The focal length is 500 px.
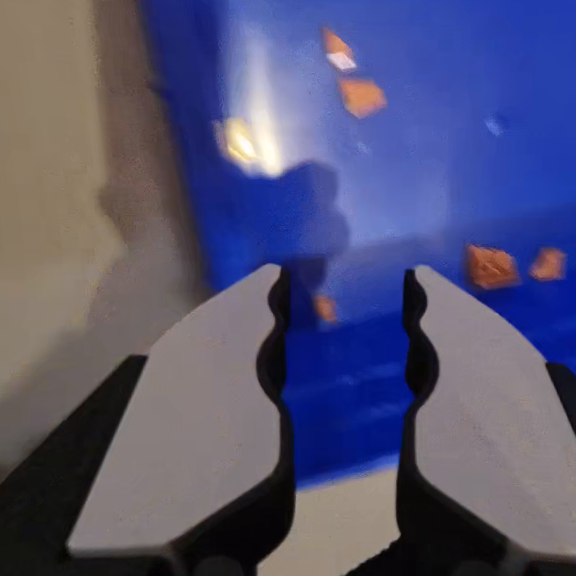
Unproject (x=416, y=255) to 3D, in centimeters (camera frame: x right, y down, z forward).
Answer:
(7.2, -1.7, 26.2)

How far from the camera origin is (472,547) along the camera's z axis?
6.3cm

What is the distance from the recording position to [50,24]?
0.217 metres

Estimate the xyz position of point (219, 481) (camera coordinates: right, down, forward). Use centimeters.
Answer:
(-0.9, 2.8, 7.2)

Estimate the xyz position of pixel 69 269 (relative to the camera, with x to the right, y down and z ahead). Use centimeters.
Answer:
(-10.1, -0.8, 25.2)

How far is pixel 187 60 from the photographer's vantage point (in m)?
0.181

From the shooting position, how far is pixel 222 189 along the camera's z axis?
8.43 inches

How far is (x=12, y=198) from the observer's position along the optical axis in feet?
0.783

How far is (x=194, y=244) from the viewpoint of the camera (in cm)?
25.3

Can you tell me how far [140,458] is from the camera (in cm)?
7.6

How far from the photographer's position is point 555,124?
0.244 metres

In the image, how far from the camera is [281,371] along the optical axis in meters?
0.110
